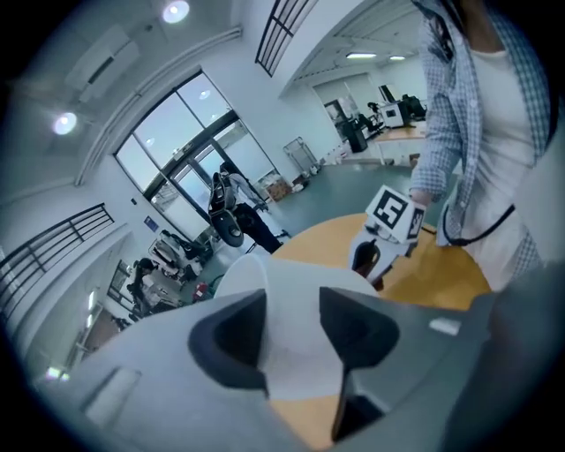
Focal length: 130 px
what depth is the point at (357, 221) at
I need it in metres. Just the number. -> 0.59
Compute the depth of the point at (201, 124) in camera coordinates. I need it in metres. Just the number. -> 2.50
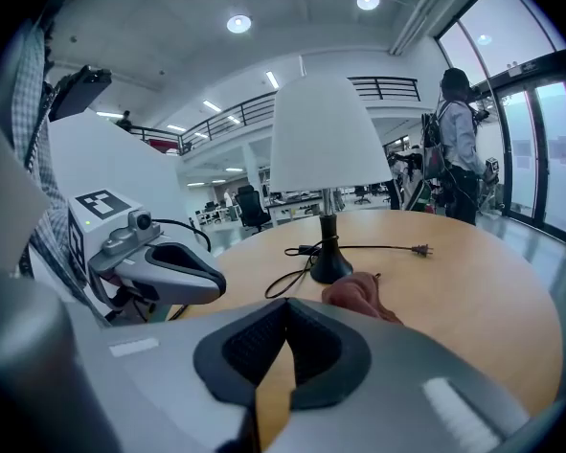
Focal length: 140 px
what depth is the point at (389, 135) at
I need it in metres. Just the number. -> 3.43
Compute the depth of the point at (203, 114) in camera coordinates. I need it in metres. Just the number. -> 3.53
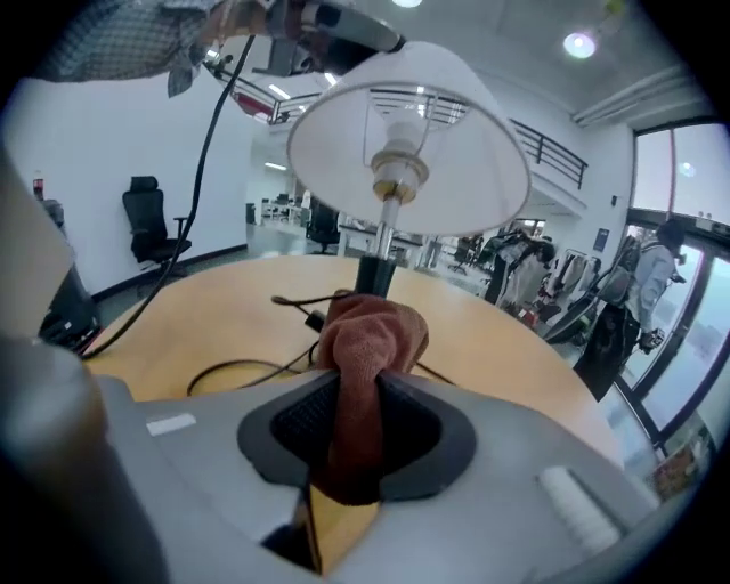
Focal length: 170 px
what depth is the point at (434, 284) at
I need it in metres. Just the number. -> 0.58
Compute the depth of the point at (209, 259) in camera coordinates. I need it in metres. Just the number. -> 1.87
